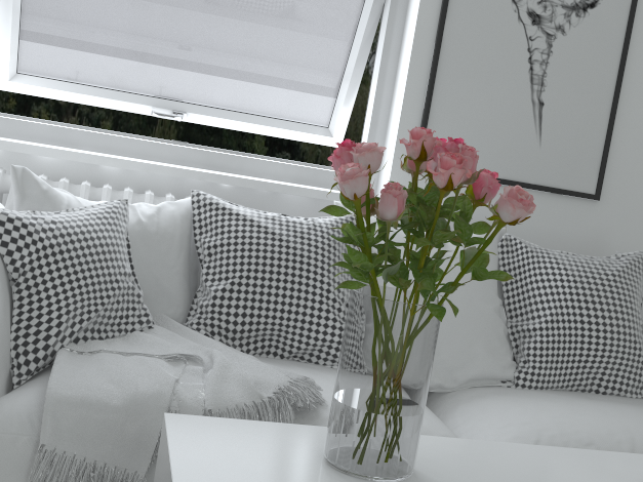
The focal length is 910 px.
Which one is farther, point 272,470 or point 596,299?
point 596,299

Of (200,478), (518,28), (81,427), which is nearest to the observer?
(200,478)

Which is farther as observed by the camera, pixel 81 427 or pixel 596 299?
pixel 596 299

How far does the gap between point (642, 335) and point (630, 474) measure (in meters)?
1.07

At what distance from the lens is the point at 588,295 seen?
2734mm

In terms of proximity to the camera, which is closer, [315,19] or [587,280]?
[587,280]

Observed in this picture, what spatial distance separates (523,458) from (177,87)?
7.02 feet

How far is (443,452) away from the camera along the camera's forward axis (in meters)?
1.74

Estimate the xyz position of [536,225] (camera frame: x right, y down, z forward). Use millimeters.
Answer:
(779, -58, 3260)

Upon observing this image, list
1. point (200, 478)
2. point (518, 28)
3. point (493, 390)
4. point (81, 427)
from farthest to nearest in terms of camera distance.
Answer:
point (518, 28) > point (493, 390) > point (81, 427) > point (200, 478)

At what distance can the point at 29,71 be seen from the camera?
3.33 metres

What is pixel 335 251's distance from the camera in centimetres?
264

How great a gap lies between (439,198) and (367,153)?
0.47 feet

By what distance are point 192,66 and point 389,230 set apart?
211cm

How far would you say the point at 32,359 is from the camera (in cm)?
213

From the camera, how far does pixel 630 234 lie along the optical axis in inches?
132

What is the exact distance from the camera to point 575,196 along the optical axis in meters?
3.26

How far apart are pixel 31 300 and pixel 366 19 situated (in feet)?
5.60

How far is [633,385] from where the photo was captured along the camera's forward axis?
107 inches

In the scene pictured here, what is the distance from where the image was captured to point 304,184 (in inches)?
126

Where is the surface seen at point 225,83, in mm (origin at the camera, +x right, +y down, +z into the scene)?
(-361, -591, 3431)

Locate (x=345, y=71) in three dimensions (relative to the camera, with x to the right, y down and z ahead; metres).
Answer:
(0.09, -0.64, 3.44)

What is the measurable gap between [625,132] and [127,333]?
196 centimetres
